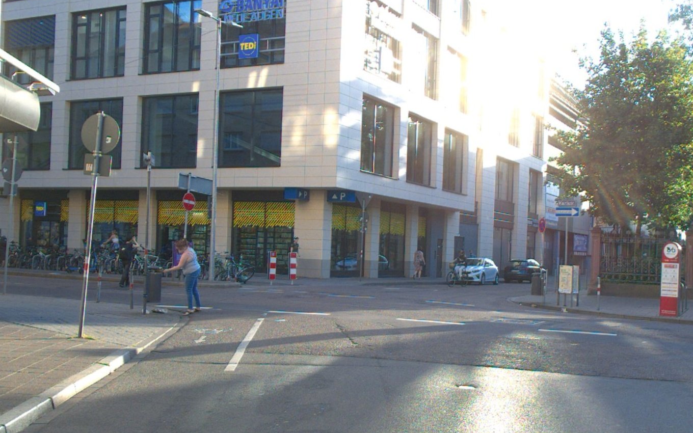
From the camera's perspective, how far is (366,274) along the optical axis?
1624 inches

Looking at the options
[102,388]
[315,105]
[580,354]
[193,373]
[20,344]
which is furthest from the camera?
[315,105]

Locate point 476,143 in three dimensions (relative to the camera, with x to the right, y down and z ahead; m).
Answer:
(8.56, -4.56, 54.03)

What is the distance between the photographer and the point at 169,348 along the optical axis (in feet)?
40.1

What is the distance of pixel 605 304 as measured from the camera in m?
26.9

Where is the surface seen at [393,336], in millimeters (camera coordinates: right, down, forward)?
(792, 1948, 13855)

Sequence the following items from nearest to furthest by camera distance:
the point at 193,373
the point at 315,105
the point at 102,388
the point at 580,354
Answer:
the point at 102,388 < the point at 193,373 < the point at 580,354 < the point at 315,105

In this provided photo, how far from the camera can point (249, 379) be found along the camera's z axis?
949cm

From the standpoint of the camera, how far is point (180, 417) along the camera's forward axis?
24.3 feet

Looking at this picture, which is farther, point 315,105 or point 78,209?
point 78,209

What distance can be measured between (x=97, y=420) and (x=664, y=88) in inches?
1136

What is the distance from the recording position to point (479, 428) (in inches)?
283

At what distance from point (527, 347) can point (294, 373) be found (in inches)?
185

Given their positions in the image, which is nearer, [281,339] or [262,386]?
[262,386]

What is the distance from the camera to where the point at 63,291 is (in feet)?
78.5

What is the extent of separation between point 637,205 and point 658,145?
287cm

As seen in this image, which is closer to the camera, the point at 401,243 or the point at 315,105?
the point at 315,105

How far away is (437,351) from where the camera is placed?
39.9 ft

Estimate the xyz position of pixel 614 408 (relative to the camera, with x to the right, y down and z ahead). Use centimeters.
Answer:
(280, 192, 848)

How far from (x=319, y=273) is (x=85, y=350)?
85.1ft

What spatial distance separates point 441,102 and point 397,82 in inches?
203

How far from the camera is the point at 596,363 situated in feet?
38.7

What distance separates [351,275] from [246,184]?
268 inches
